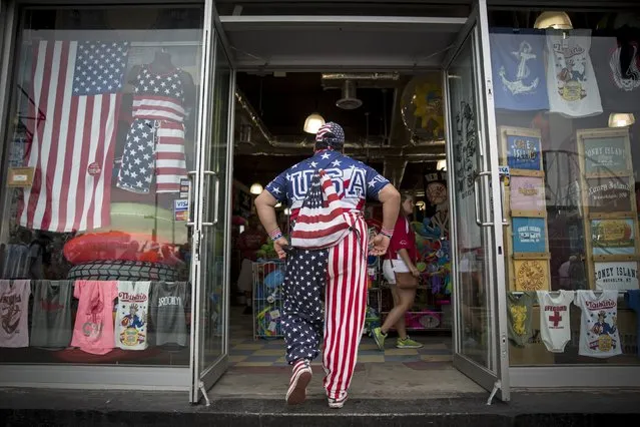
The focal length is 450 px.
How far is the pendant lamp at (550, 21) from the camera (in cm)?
447.5
